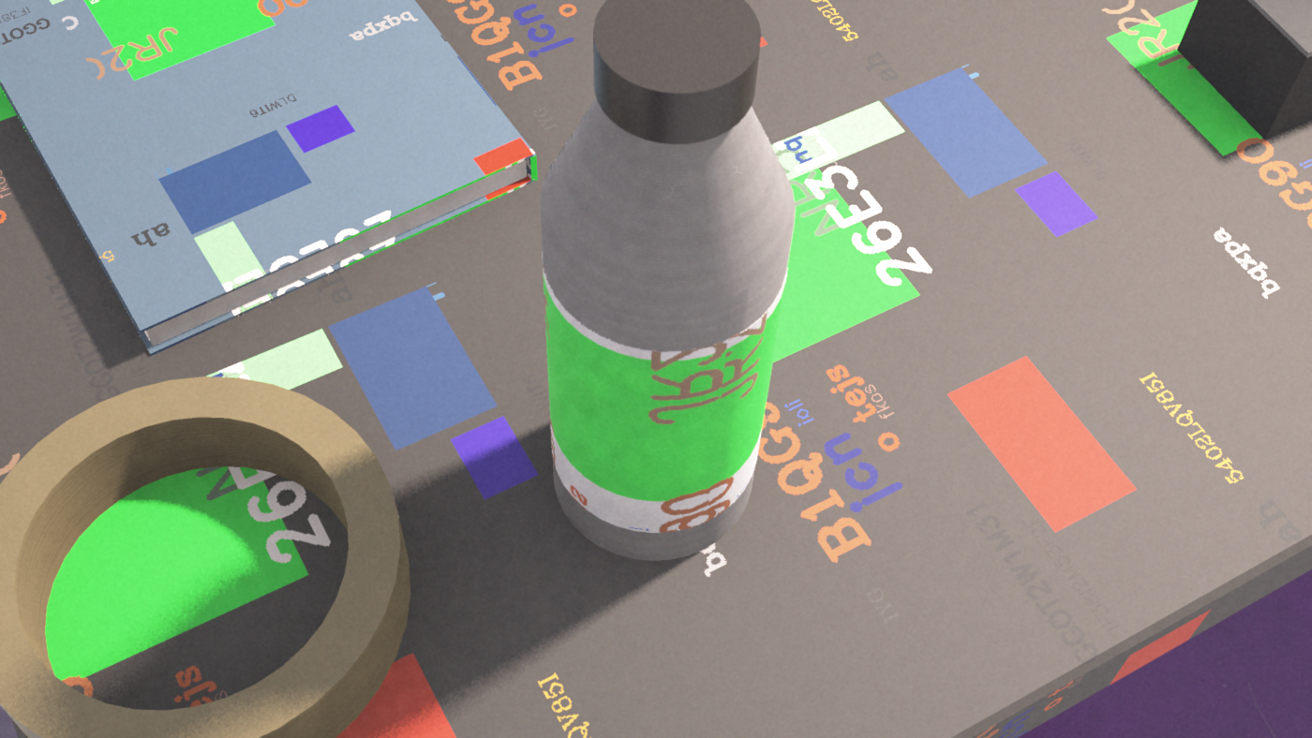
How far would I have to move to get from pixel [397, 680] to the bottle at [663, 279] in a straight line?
roughly 13.3 cm
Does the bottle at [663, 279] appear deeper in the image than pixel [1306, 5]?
no
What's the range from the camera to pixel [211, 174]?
roughly 44.3 cm
